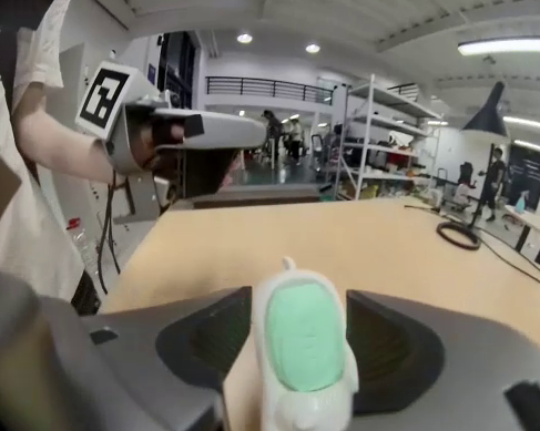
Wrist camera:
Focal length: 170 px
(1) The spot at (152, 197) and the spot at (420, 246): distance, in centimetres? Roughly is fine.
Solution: 53 centimetres.
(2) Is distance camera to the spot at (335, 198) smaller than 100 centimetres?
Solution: No.
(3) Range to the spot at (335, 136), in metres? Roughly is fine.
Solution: 5.12 metres.
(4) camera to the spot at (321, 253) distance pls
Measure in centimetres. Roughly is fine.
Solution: 32 centimetres.
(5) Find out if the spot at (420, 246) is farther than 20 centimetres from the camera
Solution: Yes.
